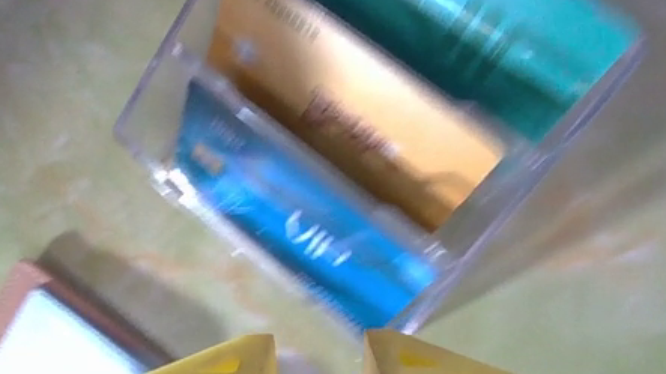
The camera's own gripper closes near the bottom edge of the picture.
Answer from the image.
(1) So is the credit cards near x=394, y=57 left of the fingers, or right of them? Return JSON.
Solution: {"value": "right"}
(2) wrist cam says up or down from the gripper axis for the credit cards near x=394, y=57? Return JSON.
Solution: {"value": "up"}
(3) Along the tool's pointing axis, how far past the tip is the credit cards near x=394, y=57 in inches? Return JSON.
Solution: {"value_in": 3.4}
